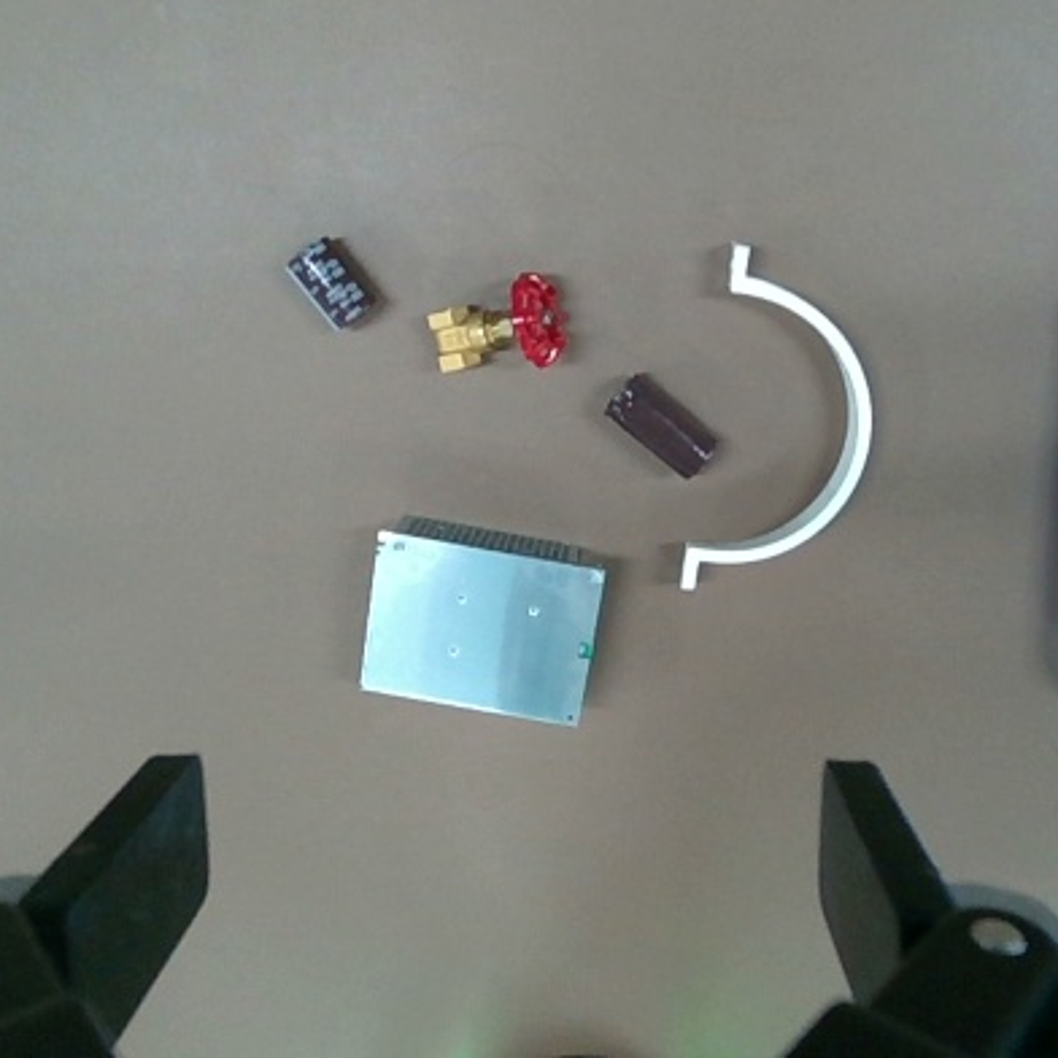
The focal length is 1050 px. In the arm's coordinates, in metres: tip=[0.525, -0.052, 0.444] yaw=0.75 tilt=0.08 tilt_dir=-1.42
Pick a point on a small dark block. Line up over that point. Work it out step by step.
Small dark block: pixel (643, 408)
Going straight down, the gripper lands at: (597, 408)
Error right in the picture ≈ 0.027 m
Error up in the picture ≈ 0.002 m
Picture right, in the arm's axes = (cos(yaw), sin(yaw)) = (cos(0.75), sin(0.75)) = (0.732, 0.682)
Picture up, in the arm's axes = (-sin(yaw), cos(yaw)) = (-0.682, 0.732)
Move = error right × picture right + error up × picture up = 0.027 × (0.732, 0.682) + 0.002 × (-0.682, 0.732) = (0.018, 0.020) m
New position = tip + move = (0.525, -0.052) + (0.018, 0.020) = (0.543, -0.032) m
Length of the move = √(0.018² + 0.020²) = 0.027 m
Lined up before the move (within 0.02 m)? 0.027 ≥ 0.02, so no
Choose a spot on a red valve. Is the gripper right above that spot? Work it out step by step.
Red valve: pixel (535, 314)
Going straight down, the gripper lands at: (597, 408)
Error right in the picture ≈ -0.030 m
Error up in the picture ≈ 0.057 m
Picture right, in the arm's axes = (cos(yaw), sin(yaw)) = (cos(0.75), sin(0.75)) = (0.732, 0.682)
Picture up, in the arm's axes = (-sin(yaw), cos(yaw)) = (-0.682, 0.732)
Move = error right × picture right + error up × picture up = -0.030 × (0.732, 0.682) + 0.057 × (-0.682, 0.732) = (-0.061, 0.021) m
New position = tip + move = (0.525, -0.052) + (-0.061, 0.021) = (0.464, -0.031) m
Length of the move = √((-0.061)² + 0.021²) = 0.065 m
Lined up (within 0.02 m)? 0.065 ≥ 0.02, so no
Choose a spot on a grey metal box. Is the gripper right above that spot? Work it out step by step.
Grey metal box: pixel (481, 619)
Going straight down, the gripper lands at: (597, 408)
Error right in the picture ≈ -0.066 m
Error up in the picture ≈ -0.116 m
Picture right, in the arm's axes = (cos(yaw), sin(yaw)) = (cos(0.75), sin(0.75)) = (0.732, 0.682)
Picture up, in the arm's axes = (-sin(yaw), cos(yaw)) = (-0.682, 0.732)
Move = error right × picture right + error up × picture up = -0.066 × (0.732, 0.682) + (-0.116) × (-0.682, 0.732) = (0.031, -0.130) m
New position = tip + move = (0.525, -0.052) + (0.031, -0.130) = (0.556, -0.182) m
Length of the move = √(0.031² + (-0.130)²) = 0.134 m
Lined up (within 0.02 m)? 0.134 ≥ 0.02, so no
